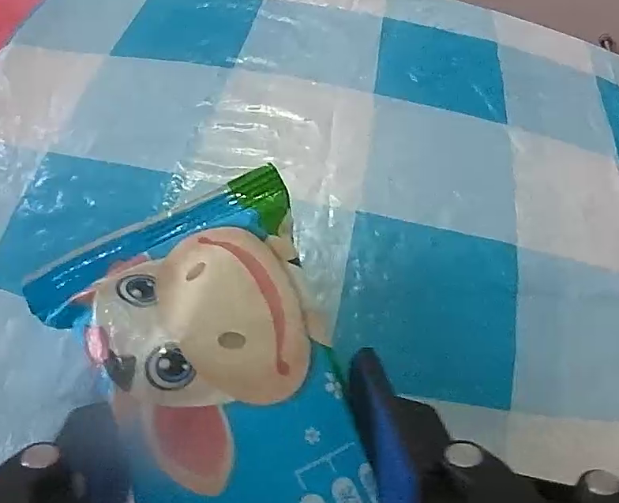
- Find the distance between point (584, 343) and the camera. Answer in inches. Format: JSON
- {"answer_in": 5.5}
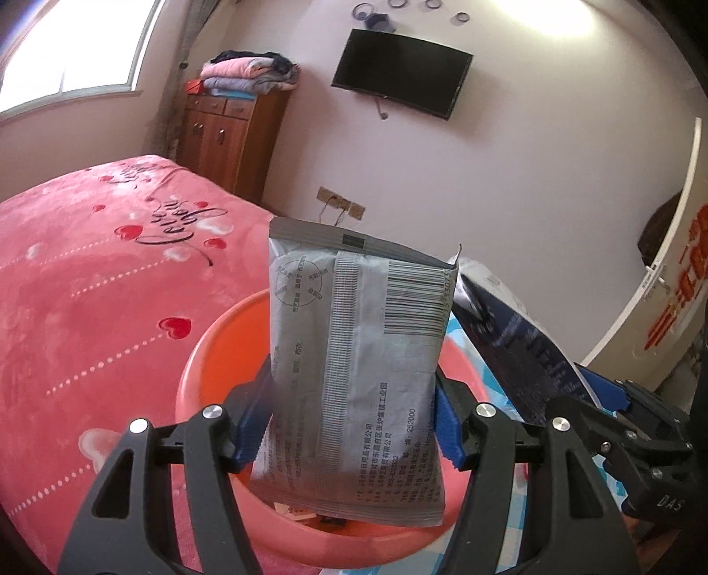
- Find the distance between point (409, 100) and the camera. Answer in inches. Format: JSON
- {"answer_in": 45.2}
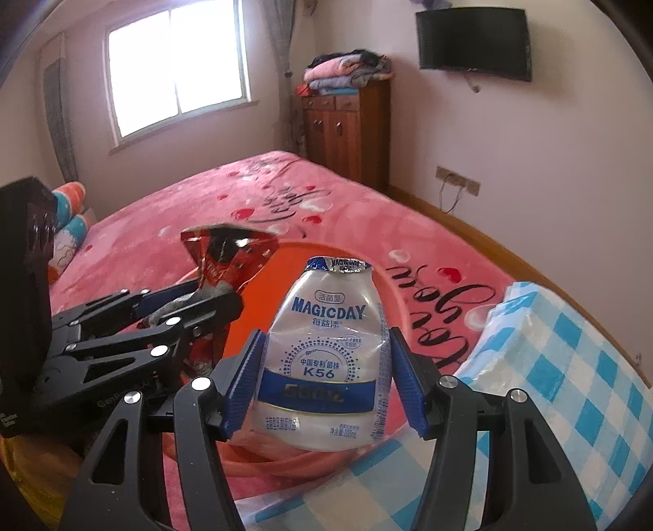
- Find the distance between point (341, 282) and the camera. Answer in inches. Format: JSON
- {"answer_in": 4.8}
